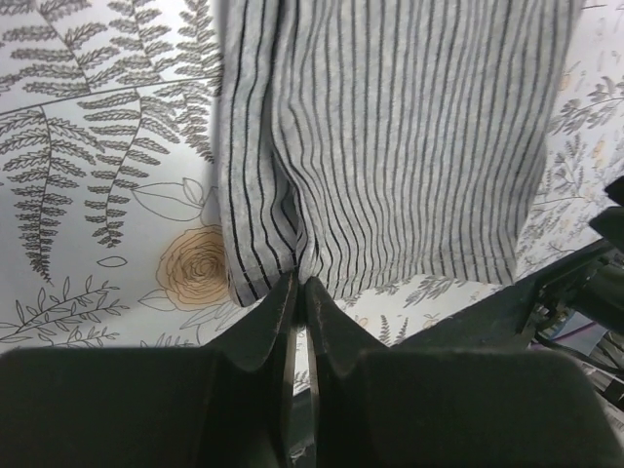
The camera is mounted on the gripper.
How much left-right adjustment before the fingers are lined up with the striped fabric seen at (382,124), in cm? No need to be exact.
3 cm to the right
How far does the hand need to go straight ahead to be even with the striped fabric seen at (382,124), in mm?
58 mm
